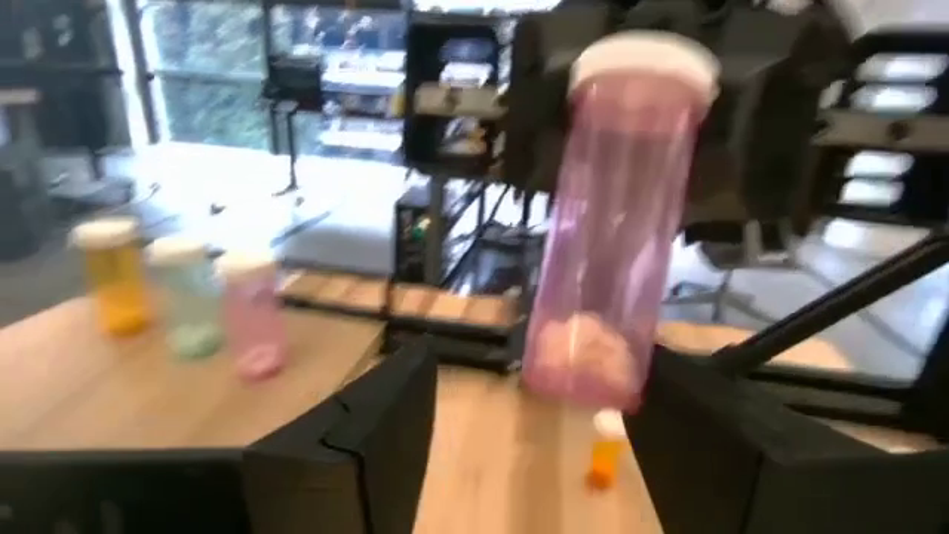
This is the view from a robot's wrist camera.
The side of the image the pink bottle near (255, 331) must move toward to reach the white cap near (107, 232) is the left.
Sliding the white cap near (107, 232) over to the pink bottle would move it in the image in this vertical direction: down.
